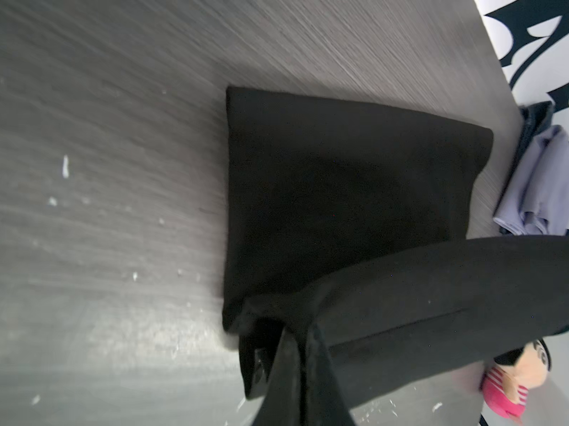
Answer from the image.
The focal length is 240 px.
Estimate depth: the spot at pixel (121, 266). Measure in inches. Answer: Estimated at 6 inches.
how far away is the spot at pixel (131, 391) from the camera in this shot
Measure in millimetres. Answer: About 165 millimetres.
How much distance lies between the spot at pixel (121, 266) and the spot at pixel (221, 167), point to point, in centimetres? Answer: Somewhere around 8 centimetres.
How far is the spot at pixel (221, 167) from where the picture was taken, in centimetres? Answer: Roughly 17 centimetres from the viewpoint.
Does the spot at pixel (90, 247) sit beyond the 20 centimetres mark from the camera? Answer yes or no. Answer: No.
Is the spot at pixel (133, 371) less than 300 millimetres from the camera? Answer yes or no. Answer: Yes.
